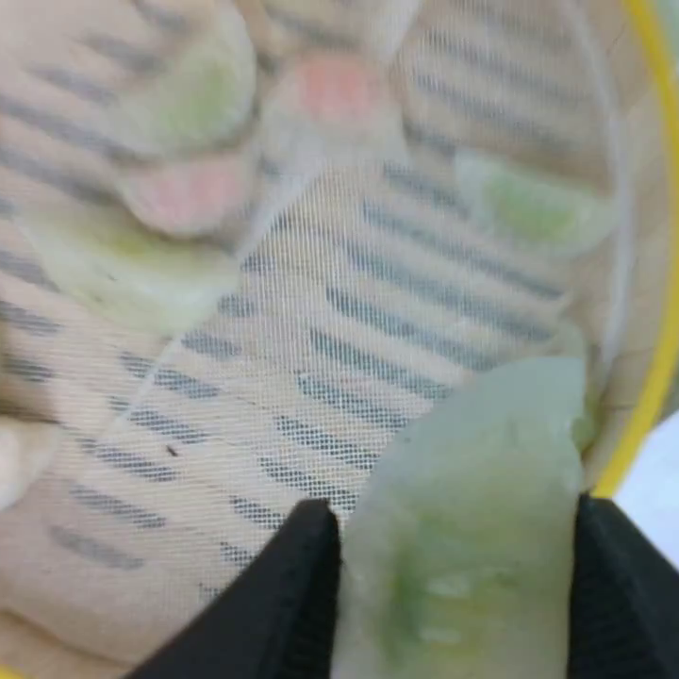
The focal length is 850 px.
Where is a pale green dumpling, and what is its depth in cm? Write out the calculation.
Position in the image: (186, 109)
Opposite edges: (136, 153), (252, 44)
Size in the image = √((252 − 136)² + (153 − 44)²) = 159 px
Physical size ≈ 4.4 cm
Depth = focal length × physical size / size in the image = 850 × 4.4 / 159 = 23.5 cm
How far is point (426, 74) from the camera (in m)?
0.246
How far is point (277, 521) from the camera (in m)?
0.252
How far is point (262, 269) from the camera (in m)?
0.248
